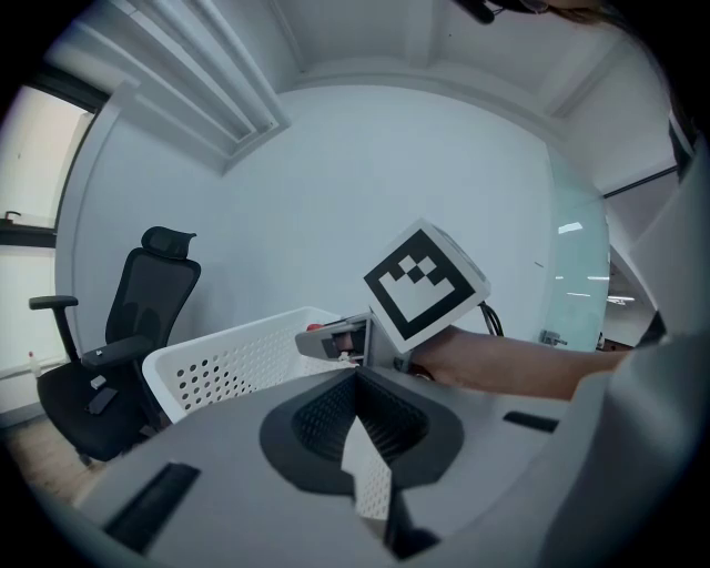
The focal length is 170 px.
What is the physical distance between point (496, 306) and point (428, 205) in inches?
26.37

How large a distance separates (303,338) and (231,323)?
3.718 feet

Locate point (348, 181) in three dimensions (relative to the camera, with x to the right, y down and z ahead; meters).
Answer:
(-0.038, -0.585, 0.859)

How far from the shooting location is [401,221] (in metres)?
0.82

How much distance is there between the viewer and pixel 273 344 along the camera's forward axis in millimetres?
279

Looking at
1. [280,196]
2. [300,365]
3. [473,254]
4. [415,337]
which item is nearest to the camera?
[415,337]

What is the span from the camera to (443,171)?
2.591 feet

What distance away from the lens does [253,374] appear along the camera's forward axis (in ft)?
0.76

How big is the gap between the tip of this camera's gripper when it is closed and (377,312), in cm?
3.6

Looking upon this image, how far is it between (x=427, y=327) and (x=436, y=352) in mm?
27

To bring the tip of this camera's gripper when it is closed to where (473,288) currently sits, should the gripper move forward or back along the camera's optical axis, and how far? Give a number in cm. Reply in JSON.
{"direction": "back", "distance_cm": 3.1}

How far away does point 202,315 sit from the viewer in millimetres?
1001

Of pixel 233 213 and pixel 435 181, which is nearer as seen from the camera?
pixel 435 181

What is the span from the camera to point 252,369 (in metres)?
0.23

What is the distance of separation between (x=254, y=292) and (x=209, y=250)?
550mm

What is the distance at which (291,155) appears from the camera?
906 millimetres

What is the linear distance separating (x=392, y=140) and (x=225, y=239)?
1261 millimetres

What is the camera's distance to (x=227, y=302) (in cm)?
96.3

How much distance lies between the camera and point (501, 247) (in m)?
0.76

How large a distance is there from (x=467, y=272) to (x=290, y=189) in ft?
3.63

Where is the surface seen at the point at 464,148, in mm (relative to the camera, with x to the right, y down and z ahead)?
(682, -859, 766)

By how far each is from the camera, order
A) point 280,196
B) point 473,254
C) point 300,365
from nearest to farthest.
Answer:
point 300,365, point 473,254, point 280,196

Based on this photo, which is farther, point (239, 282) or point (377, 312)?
point (239, 282)

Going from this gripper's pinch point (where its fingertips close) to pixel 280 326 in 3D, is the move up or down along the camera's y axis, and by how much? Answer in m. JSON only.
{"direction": "down", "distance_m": 0.026}

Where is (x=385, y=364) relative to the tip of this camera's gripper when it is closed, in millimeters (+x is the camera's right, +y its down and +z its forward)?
(12, 1, -4)

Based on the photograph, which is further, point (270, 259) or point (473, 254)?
point (270, 259)

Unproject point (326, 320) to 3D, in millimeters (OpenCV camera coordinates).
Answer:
(-68, 84, 387)
